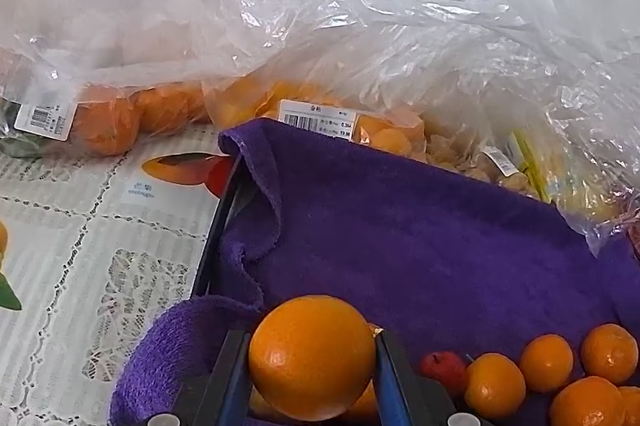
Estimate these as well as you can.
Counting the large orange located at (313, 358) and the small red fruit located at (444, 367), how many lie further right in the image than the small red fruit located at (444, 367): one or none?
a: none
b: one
a
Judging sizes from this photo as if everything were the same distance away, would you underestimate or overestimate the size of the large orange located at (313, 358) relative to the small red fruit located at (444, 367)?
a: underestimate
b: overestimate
b
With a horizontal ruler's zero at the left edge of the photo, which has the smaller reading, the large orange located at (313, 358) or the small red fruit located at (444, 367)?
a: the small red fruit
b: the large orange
b
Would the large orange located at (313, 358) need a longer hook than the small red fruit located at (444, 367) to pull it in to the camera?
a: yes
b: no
b
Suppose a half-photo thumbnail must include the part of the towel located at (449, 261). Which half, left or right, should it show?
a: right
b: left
a
